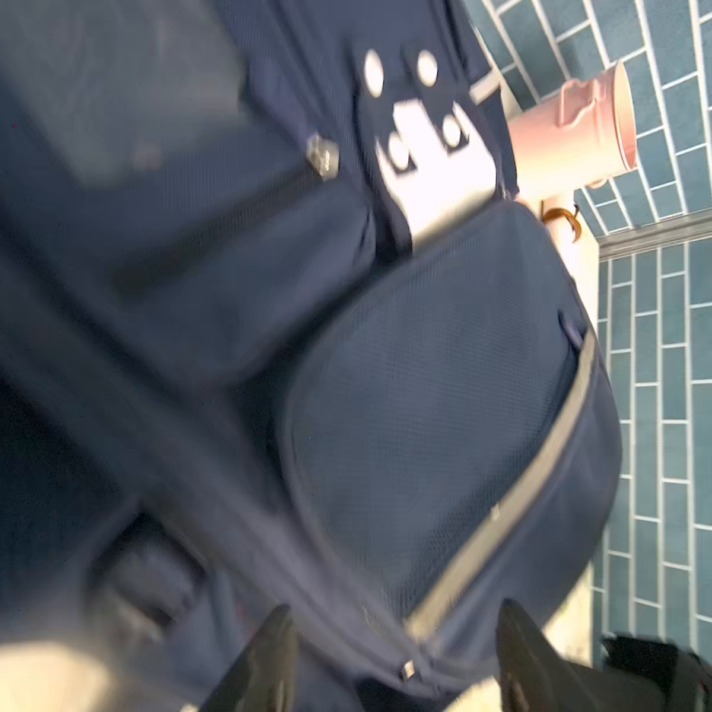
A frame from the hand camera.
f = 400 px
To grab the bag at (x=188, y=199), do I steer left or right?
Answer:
Left
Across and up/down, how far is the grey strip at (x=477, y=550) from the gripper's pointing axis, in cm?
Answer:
Right 3.9cm and down 5.2cm
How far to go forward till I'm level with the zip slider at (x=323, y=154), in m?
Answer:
0.120m
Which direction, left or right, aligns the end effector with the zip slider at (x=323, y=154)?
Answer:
Left
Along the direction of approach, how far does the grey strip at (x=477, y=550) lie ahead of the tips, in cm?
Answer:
6.5cm
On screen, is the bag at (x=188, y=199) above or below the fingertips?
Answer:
Above
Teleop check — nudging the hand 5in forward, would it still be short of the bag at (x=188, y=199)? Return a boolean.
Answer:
False
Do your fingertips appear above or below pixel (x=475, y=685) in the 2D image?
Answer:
Above
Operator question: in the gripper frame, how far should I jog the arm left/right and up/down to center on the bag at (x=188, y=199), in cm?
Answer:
Left 6.1cm and up 8.1cm
